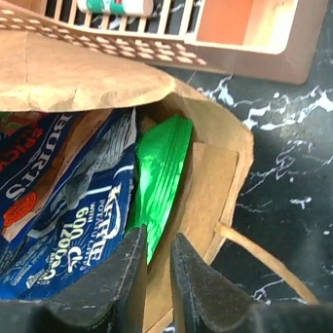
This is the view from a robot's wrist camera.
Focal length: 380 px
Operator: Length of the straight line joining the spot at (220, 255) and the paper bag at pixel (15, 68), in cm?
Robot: A straight line from the spot at (220, 255) to the paper bag at pixel (15, 68) would be 23.4cm long.
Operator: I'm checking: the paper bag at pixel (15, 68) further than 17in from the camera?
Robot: no
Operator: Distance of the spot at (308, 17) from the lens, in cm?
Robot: The distance between the lens and the spot at (308, 17) is 26.8cm.
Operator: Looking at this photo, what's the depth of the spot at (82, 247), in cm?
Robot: In this image, the depth of the spot at (82, 247) is roughly 21.9cm.
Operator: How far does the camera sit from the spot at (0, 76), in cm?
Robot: Relative to the camera, the spot at (0, 76) sits at a depth of 18.3cm.
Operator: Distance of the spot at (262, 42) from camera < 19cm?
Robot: no
